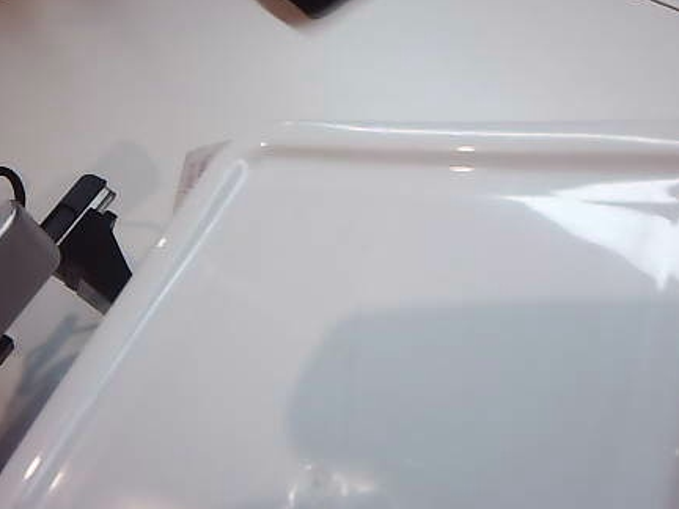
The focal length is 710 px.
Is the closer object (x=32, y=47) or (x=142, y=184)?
(x=142, y=184)

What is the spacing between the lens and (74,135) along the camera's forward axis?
22.44 inches

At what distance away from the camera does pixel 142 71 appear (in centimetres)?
59.4

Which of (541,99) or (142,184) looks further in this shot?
(142,184)

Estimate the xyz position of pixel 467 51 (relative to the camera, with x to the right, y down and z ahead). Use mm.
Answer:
(80, -127, 445)

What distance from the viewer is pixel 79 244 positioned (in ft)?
1.051

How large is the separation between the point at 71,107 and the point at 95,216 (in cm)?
30.8

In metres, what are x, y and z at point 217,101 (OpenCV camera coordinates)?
(-0.087, -0.110, 0.521)

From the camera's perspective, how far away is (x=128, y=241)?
0.457 meters

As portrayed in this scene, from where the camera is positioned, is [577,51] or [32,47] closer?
[577,51]

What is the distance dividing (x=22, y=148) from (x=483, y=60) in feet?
1.228

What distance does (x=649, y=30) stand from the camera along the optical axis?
391mm

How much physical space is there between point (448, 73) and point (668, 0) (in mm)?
130

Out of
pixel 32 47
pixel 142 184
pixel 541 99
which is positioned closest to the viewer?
pixel 541 99

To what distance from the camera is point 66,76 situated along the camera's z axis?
641 millimetres

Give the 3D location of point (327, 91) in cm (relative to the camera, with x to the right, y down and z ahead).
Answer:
(-0.8, -10.7, 47.6)

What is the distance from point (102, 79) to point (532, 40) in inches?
14.33

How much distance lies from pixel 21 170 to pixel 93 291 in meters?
0.284

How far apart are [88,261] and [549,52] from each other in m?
0.277

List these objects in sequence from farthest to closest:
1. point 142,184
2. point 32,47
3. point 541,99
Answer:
point 32,47 → point 142,184 → point 541,99

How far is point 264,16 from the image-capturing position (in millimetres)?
573

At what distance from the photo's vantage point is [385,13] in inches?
20.03

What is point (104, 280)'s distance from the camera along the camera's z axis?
1.091 feet
